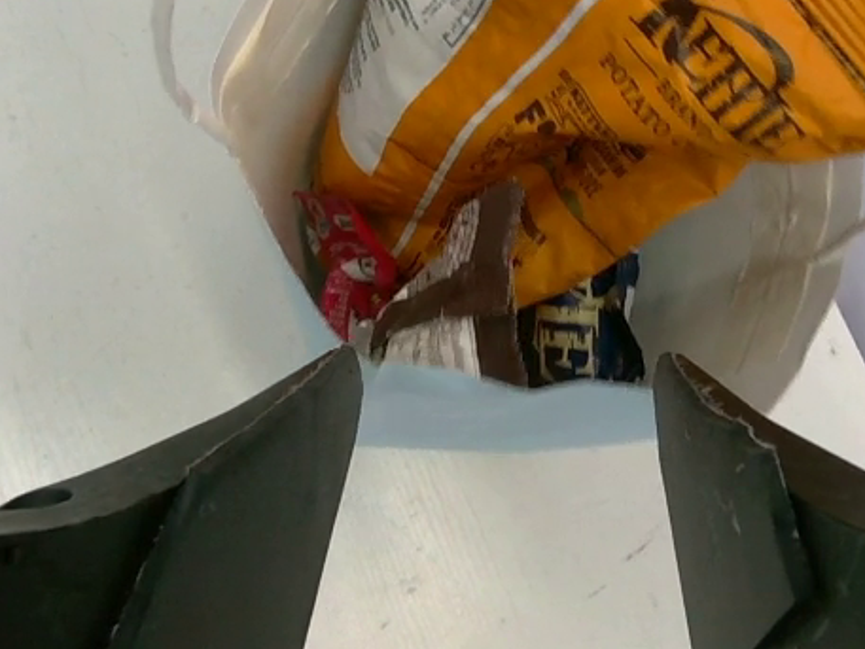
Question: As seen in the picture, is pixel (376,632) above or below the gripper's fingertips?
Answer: Below.

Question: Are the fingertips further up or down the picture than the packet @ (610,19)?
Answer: Down.

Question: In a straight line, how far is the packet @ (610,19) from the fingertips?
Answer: 10.2 centimetres.

